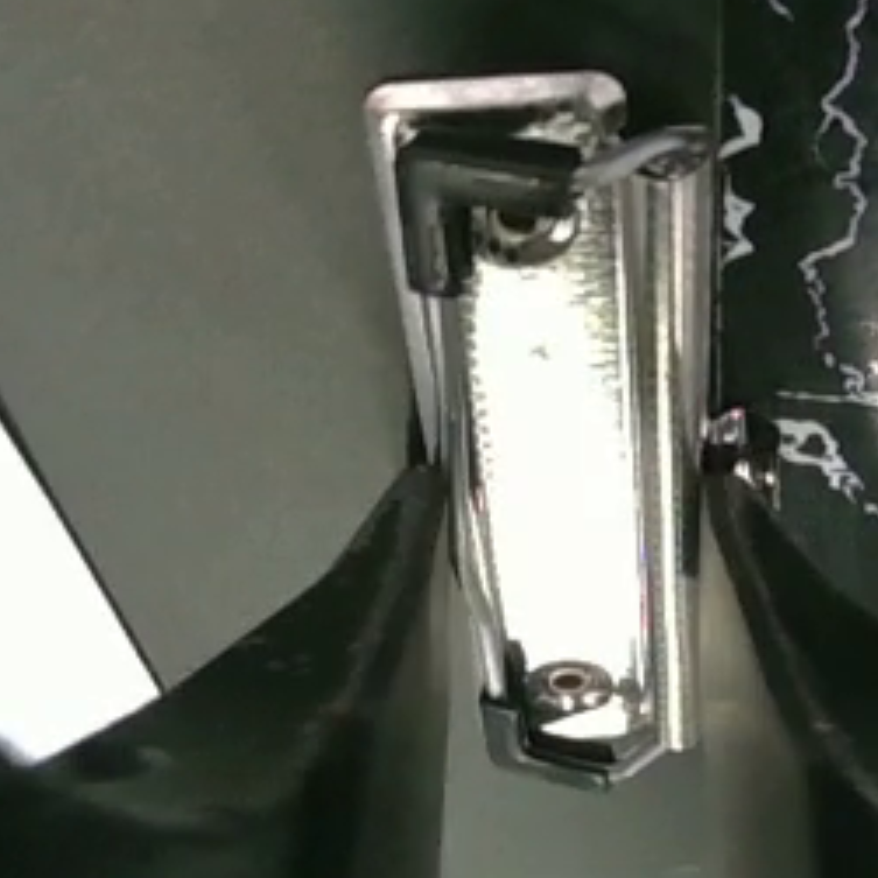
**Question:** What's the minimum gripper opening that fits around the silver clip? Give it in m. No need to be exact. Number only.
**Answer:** 0.03

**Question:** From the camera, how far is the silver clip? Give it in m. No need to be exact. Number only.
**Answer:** 0.12

